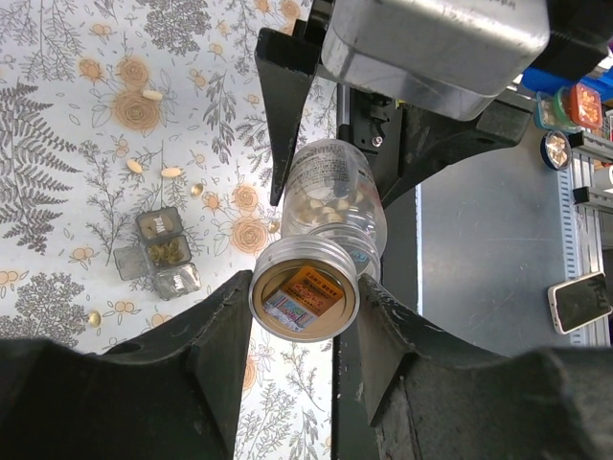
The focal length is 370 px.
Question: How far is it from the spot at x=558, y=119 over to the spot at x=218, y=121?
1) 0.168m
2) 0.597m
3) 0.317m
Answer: 2) 0.597m

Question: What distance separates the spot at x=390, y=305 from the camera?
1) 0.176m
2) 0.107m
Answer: 2) 0.107m

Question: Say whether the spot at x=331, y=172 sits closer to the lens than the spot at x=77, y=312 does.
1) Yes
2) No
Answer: 1) Yes

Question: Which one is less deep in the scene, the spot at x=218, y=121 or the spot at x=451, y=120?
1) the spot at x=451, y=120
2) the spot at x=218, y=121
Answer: 1) the spot at x=451, y=120

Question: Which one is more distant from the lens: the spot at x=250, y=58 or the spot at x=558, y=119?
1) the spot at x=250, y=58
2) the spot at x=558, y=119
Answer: 2) the spot at x=558, y=119

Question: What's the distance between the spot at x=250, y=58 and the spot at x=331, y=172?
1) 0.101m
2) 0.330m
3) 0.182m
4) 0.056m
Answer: 2) 0.330m

